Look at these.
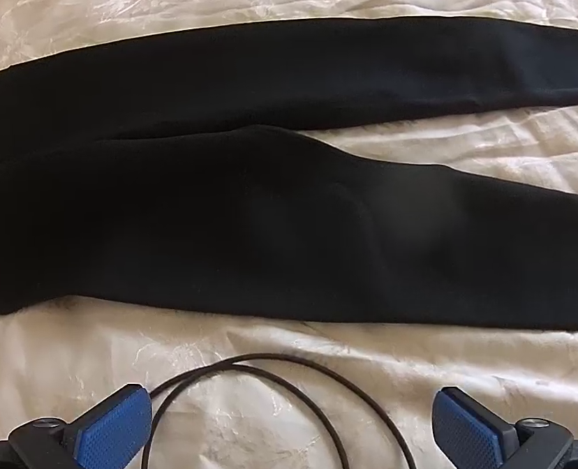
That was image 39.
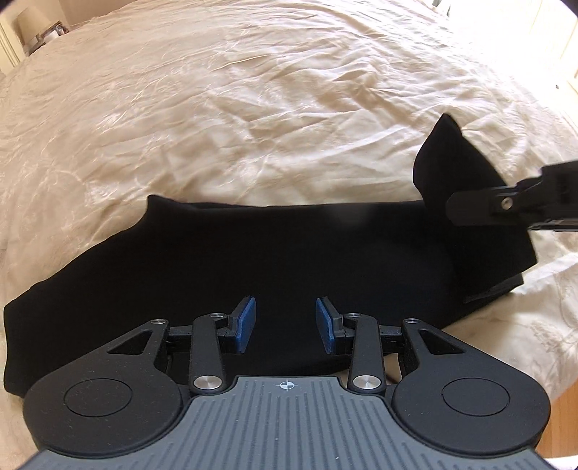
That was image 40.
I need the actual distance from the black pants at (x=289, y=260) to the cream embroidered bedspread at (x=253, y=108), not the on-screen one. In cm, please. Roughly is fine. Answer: 22 cm.
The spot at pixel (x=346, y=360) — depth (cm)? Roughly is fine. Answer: 19 cm.
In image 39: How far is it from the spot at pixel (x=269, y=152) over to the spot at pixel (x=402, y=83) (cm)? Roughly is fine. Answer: 14 cm.
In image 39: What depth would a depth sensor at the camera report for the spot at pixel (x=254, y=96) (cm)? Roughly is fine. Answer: 45 cm.
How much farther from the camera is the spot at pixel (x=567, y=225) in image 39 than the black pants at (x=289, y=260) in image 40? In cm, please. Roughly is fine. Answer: 14 cm.
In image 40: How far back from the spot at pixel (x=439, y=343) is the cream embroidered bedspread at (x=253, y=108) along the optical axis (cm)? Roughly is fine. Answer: 24 cm.
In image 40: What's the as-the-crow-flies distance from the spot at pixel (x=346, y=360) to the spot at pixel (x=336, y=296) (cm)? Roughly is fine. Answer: 6 cm.
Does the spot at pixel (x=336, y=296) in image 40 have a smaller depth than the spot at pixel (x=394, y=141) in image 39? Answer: Yes.
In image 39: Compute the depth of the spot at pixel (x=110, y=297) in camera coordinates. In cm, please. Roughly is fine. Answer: 36 cm.
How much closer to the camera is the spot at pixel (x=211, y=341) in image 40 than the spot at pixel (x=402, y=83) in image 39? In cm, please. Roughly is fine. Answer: 37 cm.
